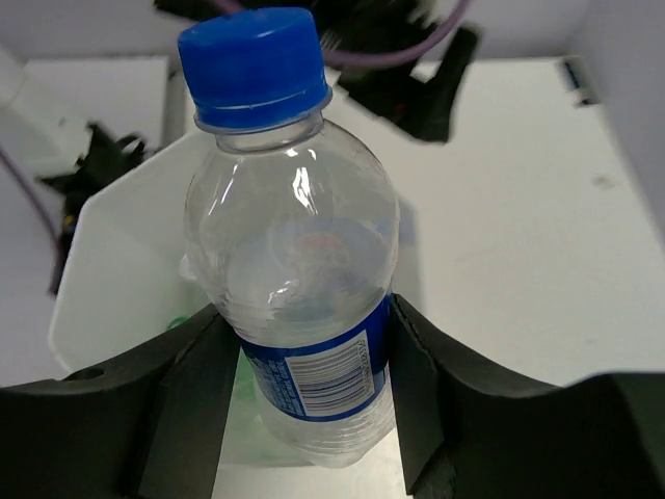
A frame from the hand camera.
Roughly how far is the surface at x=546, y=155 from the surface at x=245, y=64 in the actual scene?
My estimate is 0.689 m.

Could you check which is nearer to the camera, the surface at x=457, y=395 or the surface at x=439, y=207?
The nearer one is the surface at x=457, y=395.

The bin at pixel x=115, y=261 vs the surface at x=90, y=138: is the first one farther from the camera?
no

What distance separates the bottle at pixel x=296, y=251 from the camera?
Depth: 0.093 m.

